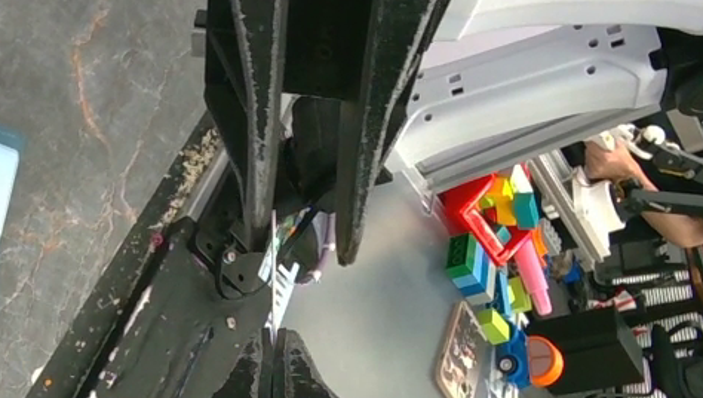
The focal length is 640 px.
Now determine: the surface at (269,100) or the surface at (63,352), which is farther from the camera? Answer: The surface at (63,352)
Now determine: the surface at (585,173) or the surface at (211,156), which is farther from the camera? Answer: The surface at (585,173)
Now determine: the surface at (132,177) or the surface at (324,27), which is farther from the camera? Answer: The surface at (132,177)
